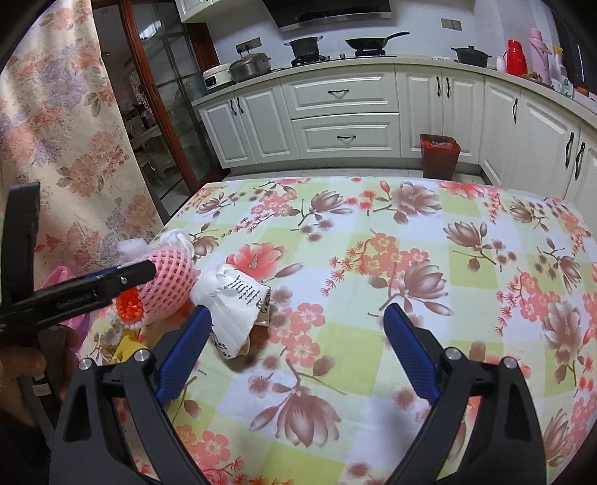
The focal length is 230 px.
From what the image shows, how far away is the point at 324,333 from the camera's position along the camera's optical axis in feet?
0.615

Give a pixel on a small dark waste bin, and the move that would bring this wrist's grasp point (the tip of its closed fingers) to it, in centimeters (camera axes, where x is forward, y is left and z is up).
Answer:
(440, 156), offset (93.8, -82.1, 55.1)

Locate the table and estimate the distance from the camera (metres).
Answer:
[392,269], 0.216 metres

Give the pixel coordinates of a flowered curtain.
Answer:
(63, 130)

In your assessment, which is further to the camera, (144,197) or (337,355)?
(144,197)

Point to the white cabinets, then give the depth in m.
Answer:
[343, 111], 1.287 m

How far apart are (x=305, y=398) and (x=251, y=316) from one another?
80 mm

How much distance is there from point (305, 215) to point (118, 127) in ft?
2.018

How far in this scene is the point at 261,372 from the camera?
0.564 ft

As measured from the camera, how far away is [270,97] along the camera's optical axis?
4.416 feet

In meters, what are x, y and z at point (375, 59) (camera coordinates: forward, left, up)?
(0.946, -0.451, 1.073)

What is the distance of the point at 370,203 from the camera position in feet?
0.968

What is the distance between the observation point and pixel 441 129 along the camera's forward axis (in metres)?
1.119

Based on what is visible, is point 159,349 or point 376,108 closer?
point 159,349

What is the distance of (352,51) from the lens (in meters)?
1.245

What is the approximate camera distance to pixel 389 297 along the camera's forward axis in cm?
19.5

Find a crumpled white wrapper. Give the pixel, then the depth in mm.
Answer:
(234, 302), 180 mm

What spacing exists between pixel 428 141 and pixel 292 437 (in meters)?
1.487

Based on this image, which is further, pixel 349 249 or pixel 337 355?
pixel 349 249

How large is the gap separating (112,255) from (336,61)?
1454 mm

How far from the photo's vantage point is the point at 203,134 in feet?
6.160

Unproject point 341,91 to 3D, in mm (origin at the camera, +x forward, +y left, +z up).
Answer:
(1189, -274, 962)
